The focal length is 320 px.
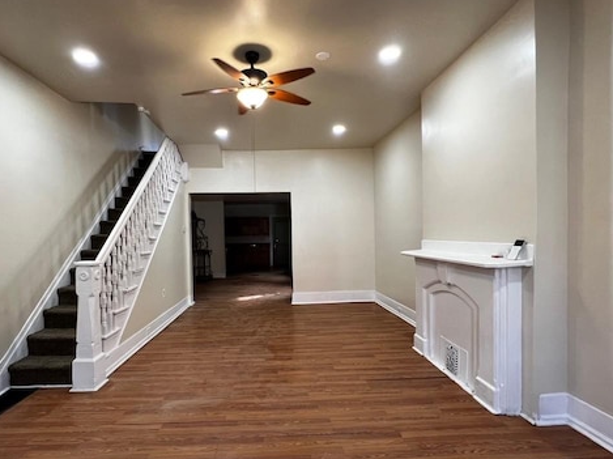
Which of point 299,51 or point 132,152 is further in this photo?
point 132,152

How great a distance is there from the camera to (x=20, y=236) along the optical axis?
2661mm

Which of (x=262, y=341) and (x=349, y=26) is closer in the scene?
(x=349, y=26)

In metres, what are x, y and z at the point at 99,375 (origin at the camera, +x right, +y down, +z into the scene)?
(-1.77, 1.24, 2.50)

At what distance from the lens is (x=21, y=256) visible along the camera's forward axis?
2.67 metres

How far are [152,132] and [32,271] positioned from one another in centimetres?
400

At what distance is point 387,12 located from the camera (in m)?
2.29

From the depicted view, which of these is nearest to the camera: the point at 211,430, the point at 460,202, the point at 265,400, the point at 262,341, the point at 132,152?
the point at 211,430

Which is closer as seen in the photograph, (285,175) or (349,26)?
(349,26)

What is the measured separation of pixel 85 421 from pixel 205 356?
1.31m

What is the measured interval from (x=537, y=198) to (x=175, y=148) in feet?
16.1

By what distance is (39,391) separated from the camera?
238 centimetres

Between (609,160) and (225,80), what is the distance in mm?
2920

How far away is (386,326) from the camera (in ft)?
14.2

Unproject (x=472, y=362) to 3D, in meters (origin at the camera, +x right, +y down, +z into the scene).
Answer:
(1.26, 1.04, 2.54)

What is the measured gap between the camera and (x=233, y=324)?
4.43 metres

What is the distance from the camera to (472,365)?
2.54 metres

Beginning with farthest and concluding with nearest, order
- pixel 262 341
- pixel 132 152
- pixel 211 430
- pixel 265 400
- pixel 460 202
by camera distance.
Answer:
1. pixel 132 152
2. pixel 262 341
3. pixel 460 202
4. pixel 265 400
5. pixel 211 430

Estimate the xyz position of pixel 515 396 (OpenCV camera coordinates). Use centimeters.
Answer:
(138, 113, 223)

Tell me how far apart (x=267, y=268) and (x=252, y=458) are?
10.3 metres

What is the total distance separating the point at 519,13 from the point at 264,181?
412 centimetres

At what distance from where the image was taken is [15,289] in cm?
257

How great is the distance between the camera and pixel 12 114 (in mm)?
2589
